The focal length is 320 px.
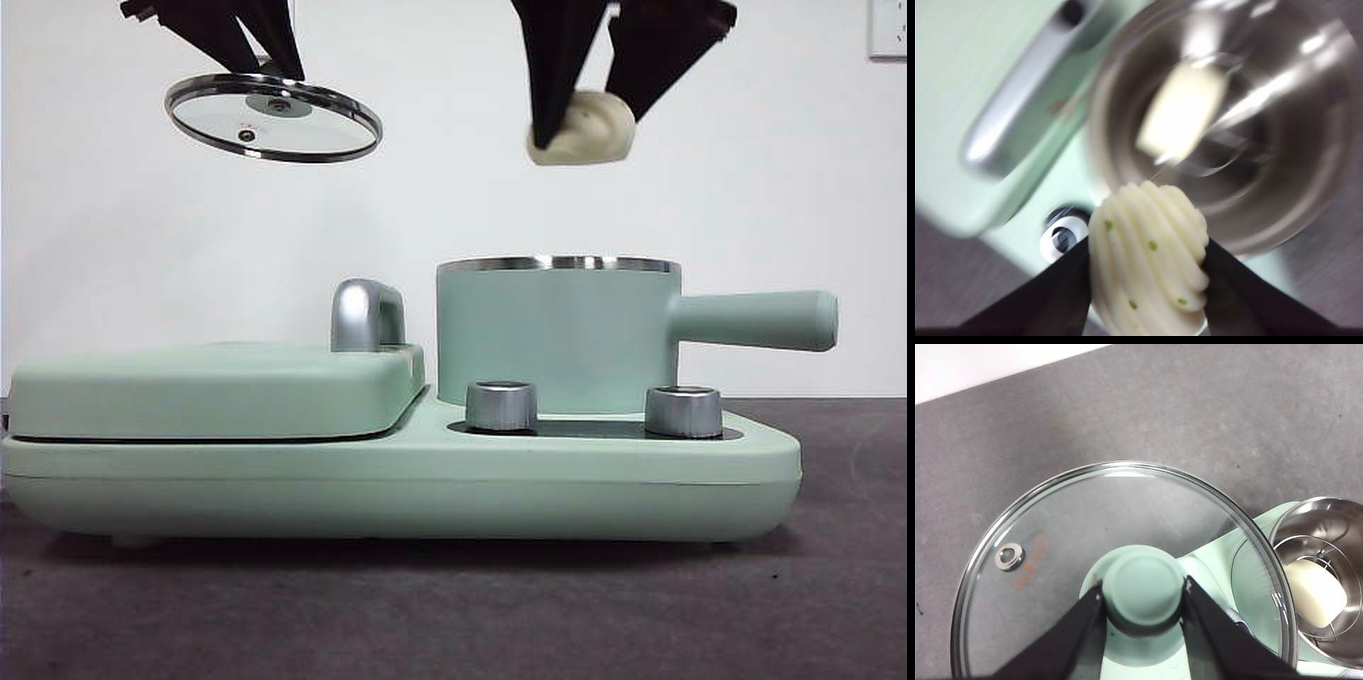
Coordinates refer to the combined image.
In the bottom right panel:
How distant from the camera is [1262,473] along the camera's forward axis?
0.48 meters

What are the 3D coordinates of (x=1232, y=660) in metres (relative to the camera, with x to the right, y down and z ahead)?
(0.020, 0.033, 0.071)

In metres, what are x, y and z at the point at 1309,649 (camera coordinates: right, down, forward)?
(0.143, 0.118, 0.276)

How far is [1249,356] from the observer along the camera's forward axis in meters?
0.57

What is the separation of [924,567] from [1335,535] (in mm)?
480

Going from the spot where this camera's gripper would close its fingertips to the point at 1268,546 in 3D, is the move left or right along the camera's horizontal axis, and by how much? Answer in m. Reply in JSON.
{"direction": "right", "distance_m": 0.063}

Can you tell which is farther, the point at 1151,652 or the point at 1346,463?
the point at 1346,463

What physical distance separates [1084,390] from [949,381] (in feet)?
0.62

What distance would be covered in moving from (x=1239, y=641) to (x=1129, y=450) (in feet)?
1.36

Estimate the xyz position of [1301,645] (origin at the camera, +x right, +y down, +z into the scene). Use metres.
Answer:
(0.141, 0.120, 0.287)

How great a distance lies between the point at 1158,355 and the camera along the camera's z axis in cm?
54.6

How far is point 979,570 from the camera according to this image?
145 mm

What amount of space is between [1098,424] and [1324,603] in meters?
0.37

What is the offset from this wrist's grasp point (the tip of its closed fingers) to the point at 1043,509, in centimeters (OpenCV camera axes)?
(-5.3, -3.1, 4.2)

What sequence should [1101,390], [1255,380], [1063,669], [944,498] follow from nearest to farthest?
[1063,669]
[944,498]
[1101,390]
[1255,380]

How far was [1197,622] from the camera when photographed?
8.9 cm

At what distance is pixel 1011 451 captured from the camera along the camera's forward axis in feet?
1.47

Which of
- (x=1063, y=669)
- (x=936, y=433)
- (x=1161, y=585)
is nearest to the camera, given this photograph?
(x=1063, y=669)

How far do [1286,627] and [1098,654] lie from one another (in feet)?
0.33

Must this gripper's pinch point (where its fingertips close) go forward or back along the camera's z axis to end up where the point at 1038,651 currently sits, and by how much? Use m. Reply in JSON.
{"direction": "back", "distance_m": 0.048}

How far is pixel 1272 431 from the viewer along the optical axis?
0.52 metres

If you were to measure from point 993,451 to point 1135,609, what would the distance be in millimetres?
417

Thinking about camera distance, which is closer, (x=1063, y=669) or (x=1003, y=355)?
(x=1063, y=669)

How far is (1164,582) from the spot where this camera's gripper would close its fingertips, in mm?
17

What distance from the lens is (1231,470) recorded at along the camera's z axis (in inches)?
18.91

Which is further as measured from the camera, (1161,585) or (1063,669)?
(1161,585)

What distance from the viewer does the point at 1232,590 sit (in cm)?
36.0
